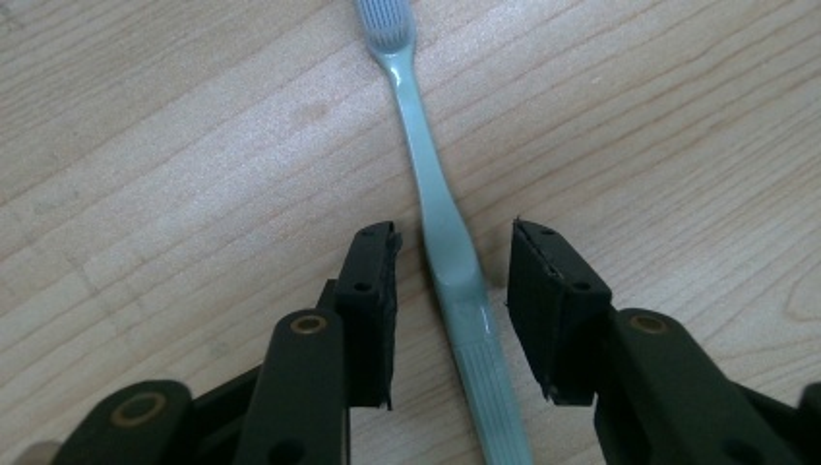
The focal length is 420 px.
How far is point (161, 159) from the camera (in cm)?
10.7
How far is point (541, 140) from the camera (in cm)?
10.9
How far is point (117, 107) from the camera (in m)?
0.105
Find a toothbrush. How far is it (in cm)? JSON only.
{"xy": [490, 396], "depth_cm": 11.4}
